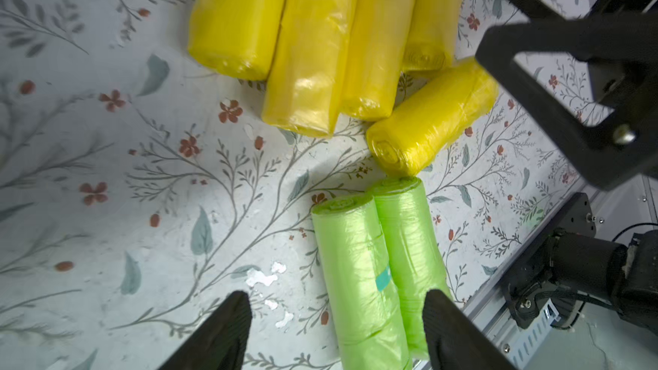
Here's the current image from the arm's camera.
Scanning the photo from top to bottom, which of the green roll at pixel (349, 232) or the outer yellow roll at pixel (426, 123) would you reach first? the outer yellow roll
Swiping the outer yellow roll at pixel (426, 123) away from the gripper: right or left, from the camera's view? right
